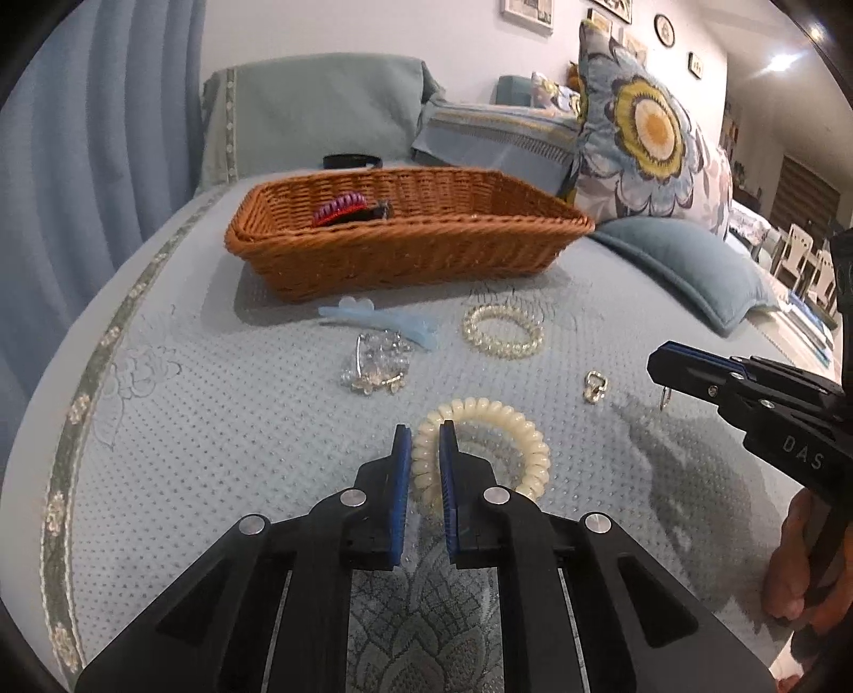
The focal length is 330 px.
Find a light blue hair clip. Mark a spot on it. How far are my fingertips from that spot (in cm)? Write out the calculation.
Where the fingertips would meet: at (425, 438), depth ≈ 13.1 cm
Light blue hair clip: at (351, 311), depth ≈ 20.0 cm
Forward = object depth - fingertip depth = 20.0 - 13.1 = 6.9 cm
Right of the fingertips ≈ -4.7 cm
Down from the fingertips ≈ -6.0 cm
Straight-line distance = √(forward² + right² + down²) = √(6.9² + (-4.7)² + (-6.0)²) = 10.3 cm
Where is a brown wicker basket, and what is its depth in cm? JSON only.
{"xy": [460, 222], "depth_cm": 19.5}
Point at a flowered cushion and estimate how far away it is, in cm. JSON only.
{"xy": [644, 160], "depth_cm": 36.0}
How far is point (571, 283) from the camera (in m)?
0.283
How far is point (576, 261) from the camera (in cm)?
33.7
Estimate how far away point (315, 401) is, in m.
0.159
